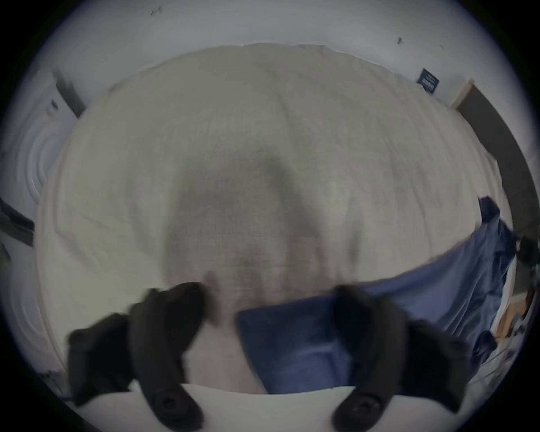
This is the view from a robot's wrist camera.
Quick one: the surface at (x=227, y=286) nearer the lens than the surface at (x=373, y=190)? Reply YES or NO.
YES.
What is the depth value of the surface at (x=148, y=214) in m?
0.104
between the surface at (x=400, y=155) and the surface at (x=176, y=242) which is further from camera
surface at (x=400, y=155)
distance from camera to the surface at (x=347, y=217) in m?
0.107
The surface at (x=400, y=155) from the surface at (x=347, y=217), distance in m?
0.118
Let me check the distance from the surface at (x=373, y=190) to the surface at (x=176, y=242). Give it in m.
0.160
